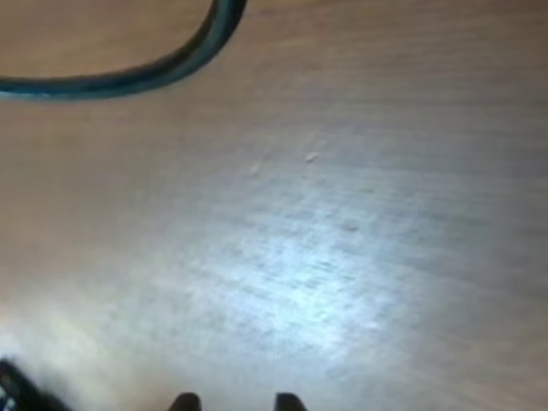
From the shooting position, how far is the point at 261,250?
0.206 meters

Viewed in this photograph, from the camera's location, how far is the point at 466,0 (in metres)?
0.131

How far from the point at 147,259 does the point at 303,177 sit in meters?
0.117

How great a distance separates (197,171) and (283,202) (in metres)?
0.047

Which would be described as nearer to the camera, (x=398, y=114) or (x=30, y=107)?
(x=398, y=114)

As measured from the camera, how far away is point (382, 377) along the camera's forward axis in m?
0.177

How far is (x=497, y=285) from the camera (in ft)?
0.464

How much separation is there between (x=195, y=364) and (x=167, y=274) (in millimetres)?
42

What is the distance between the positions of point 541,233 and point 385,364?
0.064 m

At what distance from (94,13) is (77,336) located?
208 millimetres

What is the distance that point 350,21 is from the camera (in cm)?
15.5

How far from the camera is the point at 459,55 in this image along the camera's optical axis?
135mm

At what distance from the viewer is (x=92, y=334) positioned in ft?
1.148

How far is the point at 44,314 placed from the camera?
1.363 feet

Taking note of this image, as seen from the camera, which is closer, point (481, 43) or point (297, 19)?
point (481, 43)

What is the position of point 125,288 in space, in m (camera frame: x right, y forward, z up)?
(-0.076, 0.300, -0.043)

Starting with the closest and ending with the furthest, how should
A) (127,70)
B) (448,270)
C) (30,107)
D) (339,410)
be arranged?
(448,270), (339,410), (127,70), (30,107)

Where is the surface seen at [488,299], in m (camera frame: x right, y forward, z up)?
(0.051, 0.144, -0.023)

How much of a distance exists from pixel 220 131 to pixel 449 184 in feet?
0.294

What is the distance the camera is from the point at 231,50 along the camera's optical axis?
19.3 centimetres

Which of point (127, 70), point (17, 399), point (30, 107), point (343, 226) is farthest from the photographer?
point (17, 399)

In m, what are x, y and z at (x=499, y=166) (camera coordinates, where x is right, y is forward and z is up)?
(0.049, 0.134, 0.009)
